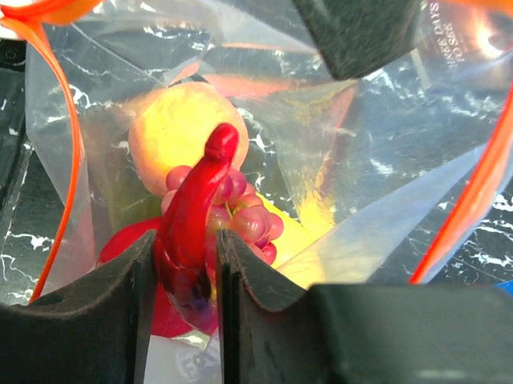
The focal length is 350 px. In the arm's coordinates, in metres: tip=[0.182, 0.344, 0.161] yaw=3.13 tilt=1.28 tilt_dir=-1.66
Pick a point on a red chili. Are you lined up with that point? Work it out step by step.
Red chili: pixel (196, 200)
Where the gripper would land if lowered vertically: (187, 235)
Offset right in the picture ~ -0.003 m
Offset up in the picture ~ 0.004 m
Picture right, in the arm's axes = (cos(yaw), sin(yaw)) = (cos(3.13), sin(3.13)) = (-1.000, 0.012)
Picture up, in the arm's axes = (-sin(yaw), cos(yaw)) = (-0.012, -1.000)
Move = offset right * picture right + offset up * picture up = -0.003 * (-1.000, 0.012) + 0.004 * (-0.012, -1.000) = (0.003, -0.004) m
Goal = tip + move = (0.182, 0.344) + (0.003, -0.004) = (0.185, 0.340) m
Length of the move = sqrt(0.003**2 + (-0.004)**2) = 0.005 m
Lined up (within 0.02 m)? 0.005 < 0.02, so yes
